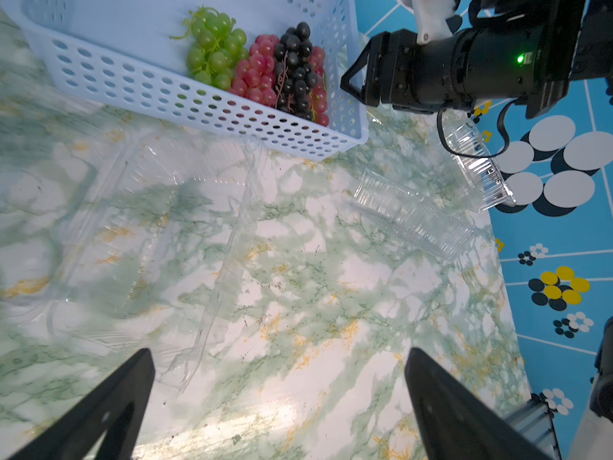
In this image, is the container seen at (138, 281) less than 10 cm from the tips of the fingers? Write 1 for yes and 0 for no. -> 0
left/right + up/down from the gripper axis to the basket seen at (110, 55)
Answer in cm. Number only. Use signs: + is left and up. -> 12.8, 10.2
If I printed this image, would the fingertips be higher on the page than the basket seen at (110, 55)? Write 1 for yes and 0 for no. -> 0
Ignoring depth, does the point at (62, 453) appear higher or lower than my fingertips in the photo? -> lower
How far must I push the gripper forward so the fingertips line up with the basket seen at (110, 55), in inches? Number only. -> 6.7
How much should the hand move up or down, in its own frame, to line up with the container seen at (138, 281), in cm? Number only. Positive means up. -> -7.3
